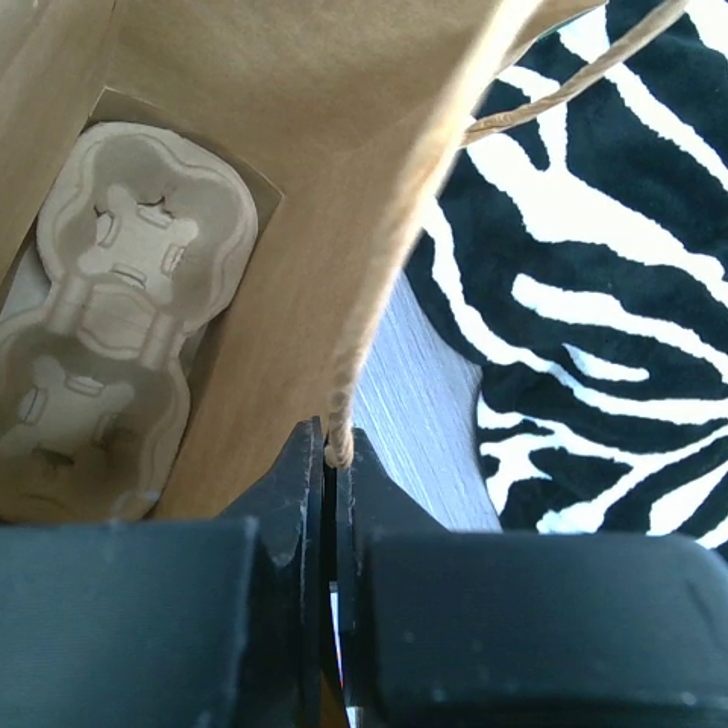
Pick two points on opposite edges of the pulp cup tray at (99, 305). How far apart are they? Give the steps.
Real size ≈ 8.1 cm
Edges: (11, 291), (182, 365)
Apparent size = √((182 − 11)² + (365 − 291)²) = 186 px
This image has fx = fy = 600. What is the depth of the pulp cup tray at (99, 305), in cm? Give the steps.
Distance from the camera = focal length × real size ÷ apparent size = 600 × 8.1 ÷ 186 = 26.1 cm
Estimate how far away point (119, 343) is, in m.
0.267
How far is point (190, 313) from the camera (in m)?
0.282
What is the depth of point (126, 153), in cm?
26.4
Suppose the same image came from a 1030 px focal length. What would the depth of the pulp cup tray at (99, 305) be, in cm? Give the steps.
Distance from the camera = focal length × real size ÷ apparent size = 1030 × 8.1 ÷ 186 = 44.9 cm
